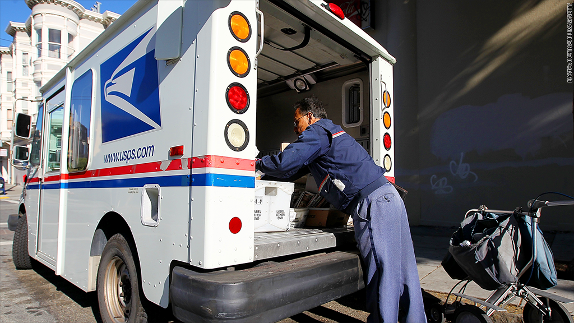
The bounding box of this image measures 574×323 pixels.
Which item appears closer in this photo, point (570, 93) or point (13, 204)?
point (570, 93)

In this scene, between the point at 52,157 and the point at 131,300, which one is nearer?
the point at 131,300

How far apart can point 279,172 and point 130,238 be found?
3.97 feet

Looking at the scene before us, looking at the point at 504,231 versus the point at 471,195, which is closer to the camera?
the point at 504,231

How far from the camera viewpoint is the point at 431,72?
7871mm

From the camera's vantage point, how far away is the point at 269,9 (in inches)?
107

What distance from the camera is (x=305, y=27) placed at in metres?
3.12

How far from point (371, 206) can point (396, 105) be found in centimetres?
637

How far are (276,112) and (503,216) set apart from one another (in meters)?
3.03

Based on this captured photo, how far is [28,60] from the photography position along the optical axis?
108 feet

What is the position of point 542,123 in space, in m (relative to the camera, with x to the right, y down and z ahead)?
(4.51, -0.68, 6.39)

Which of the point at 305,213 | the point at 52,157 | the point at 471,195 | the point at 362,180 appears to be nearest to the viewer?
the point at 362,180

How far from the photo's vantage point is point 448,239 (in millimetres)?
6492

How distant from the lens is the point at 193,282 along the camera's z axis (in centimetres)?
184

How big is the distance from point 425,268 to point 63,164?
4.36 metres

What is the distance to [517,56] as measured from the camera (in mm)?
6684

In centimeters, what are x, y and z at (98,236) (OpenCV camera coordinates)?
(-155, 62, 298)

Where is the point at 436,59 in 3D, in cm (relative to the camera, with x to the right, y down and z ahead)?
(321, -218, 778)

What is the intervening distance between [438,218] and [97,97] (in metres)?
6.88

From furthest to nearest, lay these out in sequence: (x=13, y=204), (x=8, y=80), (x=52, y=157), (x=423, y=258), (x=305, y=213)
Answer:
(x=8, y=80) → (x=13, y=204) → (x=423, y=258) → (x=52, y=157) → (x=305, y=213)

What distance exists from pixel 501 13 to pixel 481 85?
4.46 ft

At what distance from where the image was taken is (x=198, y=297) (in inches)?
70.7

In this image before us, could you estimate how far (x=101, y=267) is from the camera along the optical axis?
2.92 metres
